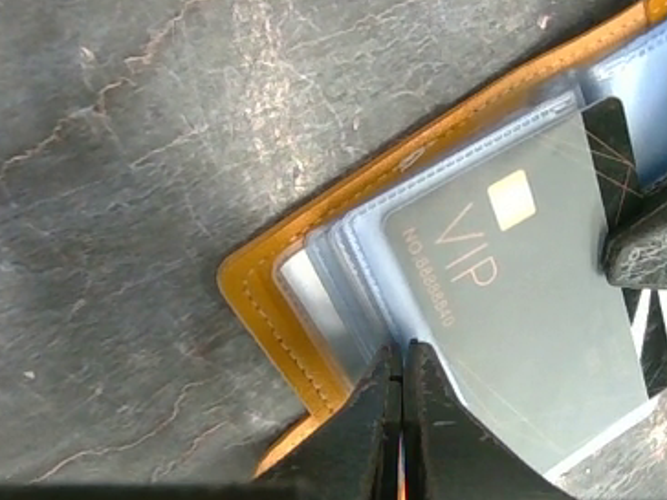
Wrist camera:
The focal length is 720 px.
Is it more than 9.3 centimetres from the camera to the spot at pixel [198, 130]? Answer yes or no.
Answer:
yes
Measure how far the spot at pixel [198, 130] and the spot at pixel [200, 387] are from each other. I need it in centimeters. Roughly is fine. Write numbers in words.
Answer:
five centimetres
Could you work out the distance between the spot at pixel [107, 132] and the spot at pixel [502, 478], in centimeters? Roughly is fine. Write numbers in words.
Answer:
eight centimetres
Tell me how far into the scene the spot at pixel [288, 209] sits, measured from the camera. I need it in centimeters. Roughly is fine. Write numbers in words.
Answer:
fourteen centimetres
